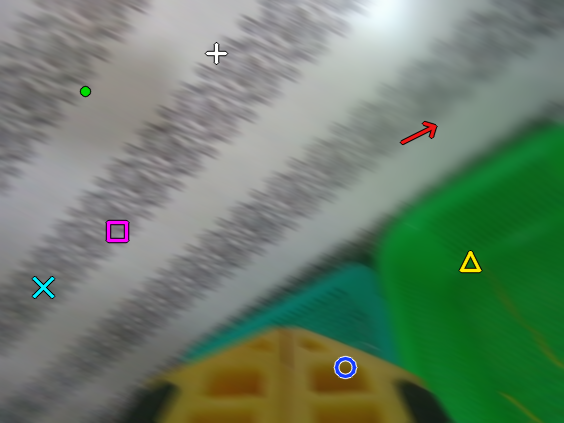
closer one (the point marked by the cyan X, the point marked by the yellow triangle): the point marked by the yellow triangle
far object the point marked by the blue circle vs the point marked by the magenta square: the point marked by the magenta square
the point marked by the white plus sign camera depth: 325 millimeters
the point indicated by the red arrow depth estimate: 368 millimeters
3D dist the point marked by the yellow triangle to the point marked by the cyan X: 566 millimeters
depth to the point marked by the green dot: 340 millimeters
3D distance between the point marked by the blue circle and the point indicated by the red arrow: 356 millimeters
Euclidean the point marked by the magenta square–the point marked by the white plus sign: 250 millimeters
